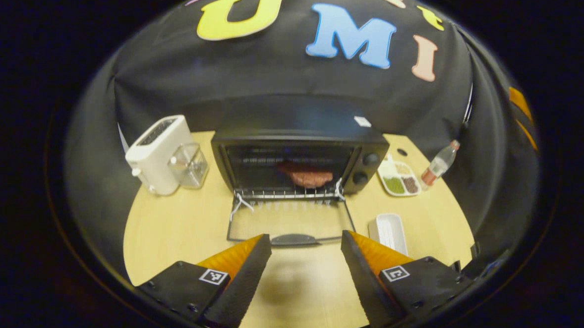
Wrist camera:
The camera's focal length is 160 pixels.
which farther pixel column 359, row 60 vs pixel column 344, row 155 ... pixel column 359, row 60
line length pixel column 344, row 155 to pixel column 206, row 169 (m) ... 0.402
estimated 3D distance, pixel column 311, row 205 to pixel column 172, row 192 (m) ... 0.424
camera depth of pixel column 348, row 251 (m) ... 0.111
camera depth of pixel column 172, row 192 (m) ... 0.385
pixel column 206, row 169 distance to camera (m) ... 0.448
